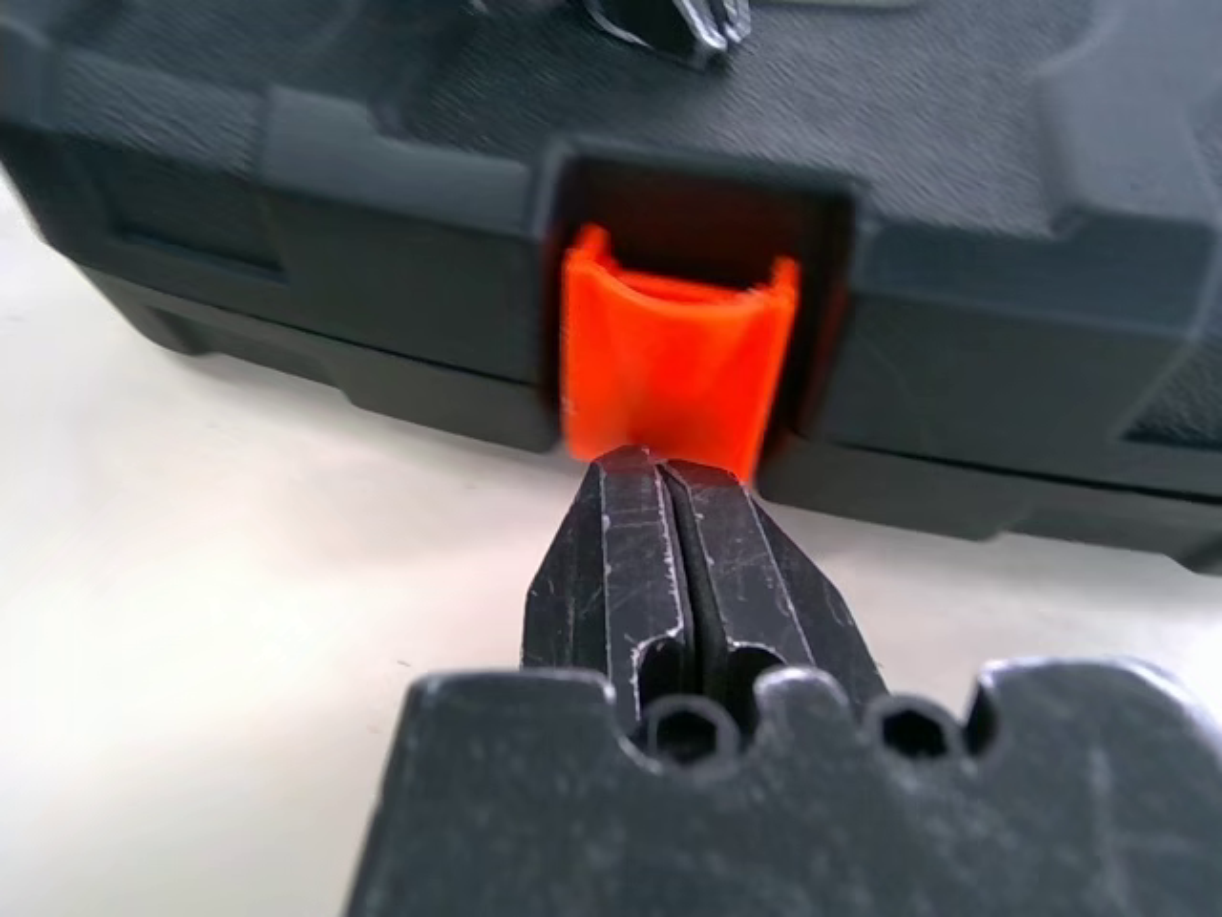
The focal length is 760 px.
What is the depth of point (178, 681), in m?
0.120
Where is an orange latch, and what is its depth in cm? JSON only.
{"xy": [669, 362], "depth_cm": 9.6}
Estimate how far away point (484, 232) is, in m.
0.094
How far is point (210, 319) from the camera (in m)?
0.130
